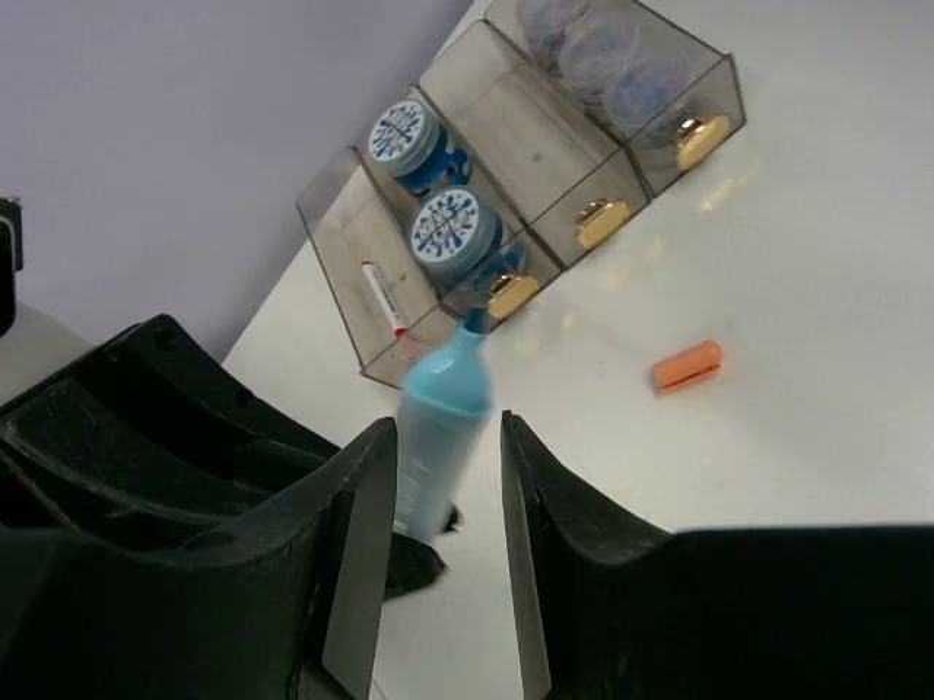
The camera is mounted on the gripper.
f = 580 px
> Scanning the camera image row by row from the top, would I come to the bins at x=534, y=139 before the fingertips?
Yes
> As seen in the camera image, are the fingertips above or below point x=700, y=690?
Above
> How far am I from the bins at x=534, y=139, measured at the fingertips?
0.401 meters
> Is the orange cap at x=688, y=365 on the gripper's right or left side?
Right
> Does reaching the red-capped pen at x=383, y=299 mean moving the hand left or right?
Left
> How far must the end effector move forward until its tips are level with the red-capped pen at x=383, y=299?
0.293 meters
